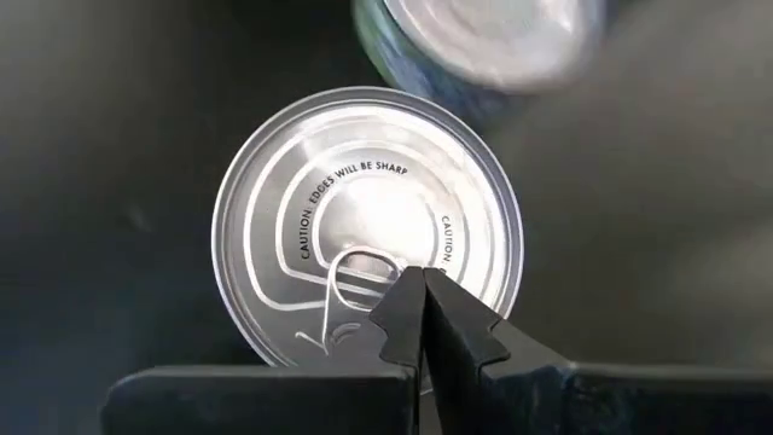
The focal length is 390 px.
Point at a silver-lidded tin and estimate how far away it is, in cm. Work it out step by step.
Location: (364, 170)
Edges: (213, 255), (506, 180)
Size in pixels = sqrt((506 - 213)^2 + (255 - 180)^2) = 302 px
Physical size ≈ 8.9 cm
Distance from the camera = focal length * physical size / size in pixels = 390 * 8.9 / 302 = 11.5 cm
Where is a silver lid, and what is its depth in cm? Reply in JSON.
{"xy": [513, 44], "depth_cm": 12.1}
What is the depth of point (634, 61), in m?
0.160
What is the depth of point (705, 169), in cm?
16.1
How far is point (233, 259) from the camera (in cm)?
10.7
